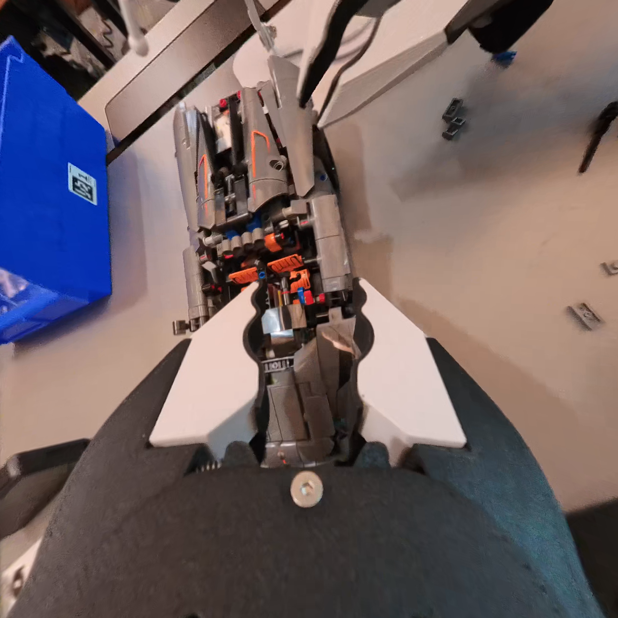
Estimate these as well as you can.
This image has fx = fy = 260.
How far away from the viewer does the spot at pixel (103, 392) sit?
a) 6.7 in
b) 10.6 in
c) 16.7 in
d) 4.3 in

b)

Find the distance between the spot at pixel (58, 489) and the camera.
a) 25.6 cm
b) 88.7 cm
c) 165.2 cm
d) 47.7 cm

a)

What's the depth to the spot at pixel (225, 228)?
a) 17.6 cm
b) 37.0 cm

a)

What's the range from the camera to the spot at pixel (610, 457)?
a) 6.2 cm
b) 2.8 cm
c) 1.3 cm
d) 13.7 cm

d)

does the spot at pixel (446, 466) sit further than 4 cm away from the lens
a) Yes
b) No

a)

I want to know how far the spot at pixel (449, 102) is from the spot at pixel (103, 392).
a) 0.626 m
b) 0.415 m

b)

